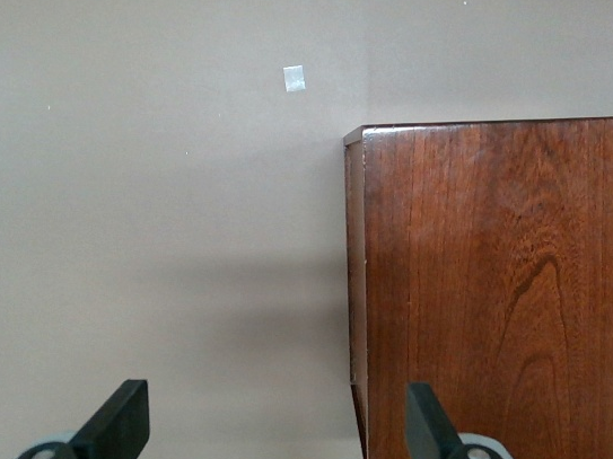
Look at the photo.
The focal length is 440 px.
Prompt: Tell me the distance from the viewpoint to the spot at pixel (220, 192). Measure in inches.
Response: Approximately 22.3 in

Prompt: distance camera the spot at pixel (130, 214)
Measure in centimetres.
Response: Approximately 57.1 cm

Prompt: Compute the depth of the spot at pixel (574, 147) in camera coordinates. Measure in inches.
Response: Approximately 13.9 in

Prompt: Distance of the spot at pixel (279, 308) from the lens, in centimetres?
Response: Approximately 59.1 cm

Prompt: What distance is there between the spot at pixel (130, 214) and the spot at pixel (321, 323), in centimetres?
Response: Approximately 29.1 cm

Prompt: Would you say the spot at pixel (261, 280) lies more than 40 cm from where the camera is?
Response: Yes

